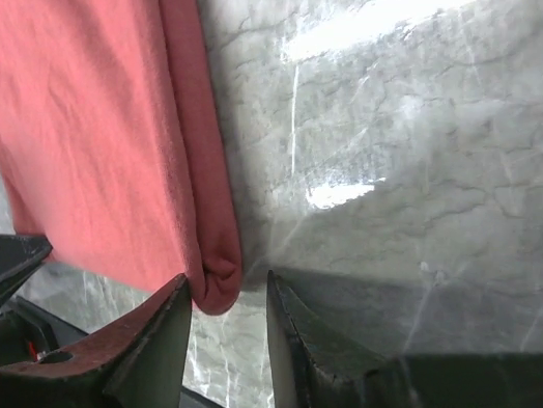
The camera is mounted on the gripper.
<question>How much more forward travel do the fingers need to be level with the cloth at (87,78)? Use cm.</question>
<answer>The cloth at (87,78) is 8.4 cm ahead.</answer>
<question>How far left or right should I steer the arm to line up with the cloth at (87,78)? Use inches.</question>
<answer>From here, 2.5 in to the left.</answer>
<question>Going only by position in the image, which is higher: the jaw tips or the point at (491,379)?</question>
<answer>In the image, the jaw tips appear higher than the point at (491,379).</answer>
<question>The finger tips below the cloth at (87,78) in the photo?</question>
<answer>Yes.</answer>
